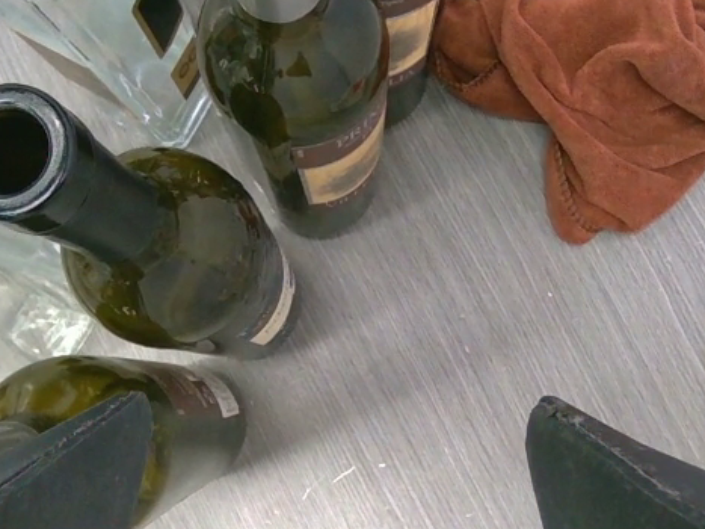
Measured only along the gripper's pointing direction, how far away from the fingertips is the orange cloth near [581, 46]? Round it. About 11 inches
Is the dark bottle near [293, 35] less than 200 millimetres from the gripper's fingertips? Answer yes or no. Yes
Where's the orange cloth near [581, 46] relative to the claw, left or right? Right
